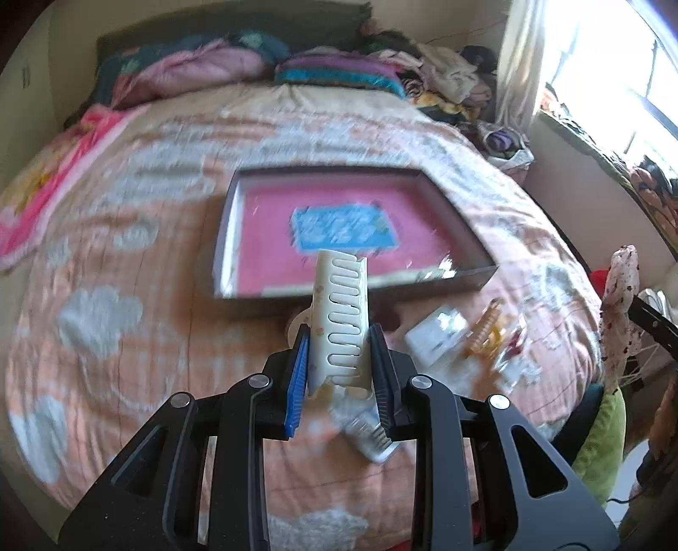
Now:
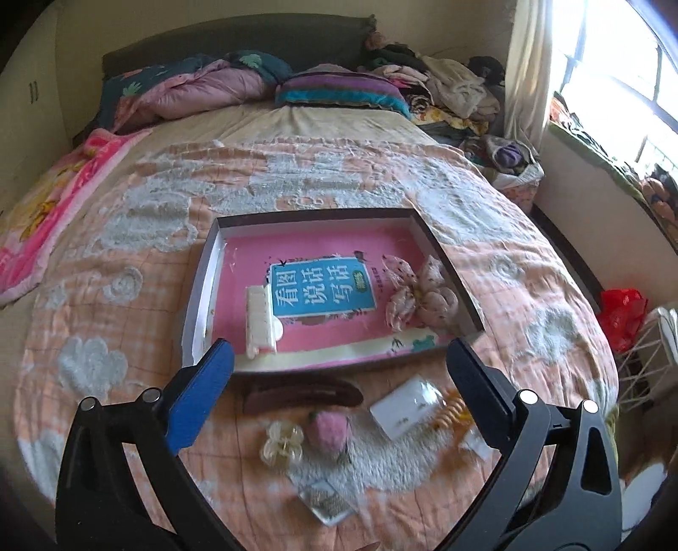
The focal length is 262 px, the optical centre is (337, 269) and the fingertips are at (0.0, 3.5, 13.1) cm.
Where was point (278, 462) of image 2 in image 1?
[320, 394]
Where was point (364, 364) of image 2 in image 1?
[395, 290]
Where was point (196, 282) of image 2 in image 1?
[222, 220]
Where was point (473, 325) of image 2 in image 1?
[485, 261]
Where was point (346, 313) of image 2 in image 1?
[372, 250]
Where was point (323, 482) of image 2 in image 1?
[367, 413]
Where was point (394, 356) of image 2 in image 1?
[422, 282]
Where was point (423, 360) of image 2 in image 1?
[447, 291]
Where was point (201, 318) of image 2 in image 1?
[227, 255]
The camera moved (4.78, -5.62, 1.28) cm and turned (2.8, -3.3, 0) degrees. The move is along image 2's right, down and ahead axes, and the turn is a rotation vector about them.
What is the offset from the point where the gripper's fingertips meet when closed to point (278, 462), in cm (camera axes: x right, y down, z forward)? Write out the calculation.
Match in image 1: (320, 394)
Lens distortion: too large to triangulate
Depth by eye ≈ 16.9 cm
Right of the camera ≈ -4.9 cm
Down from the camera ≈ 16.0 cm
From the fingertips = (right, down, depth) − fingertips = (-4.9, 16.0, 16.9) − (0.0, 3.5, 13.1) = (-4.9, 12.5, 3.8) cm
Between the fingers? no
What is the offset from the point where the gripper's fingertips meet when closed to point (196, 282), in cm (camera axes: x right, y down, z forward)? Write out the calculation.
Match in image 1: (222, 220)
Lens distortion: too large to triangulate
Depth by eye ≈ 26.3 cm
Right of the camera ≈ -15.9 cm
Down from the camera ≈ 1.4 cm
From the fingertips = (right, down, depth) − fingertips = (-15.9, 1.4, 26.3) − (0.0, 3.5, 13.1) = (-15.9, -2.1, 13.2) cm
Between the fingers? no
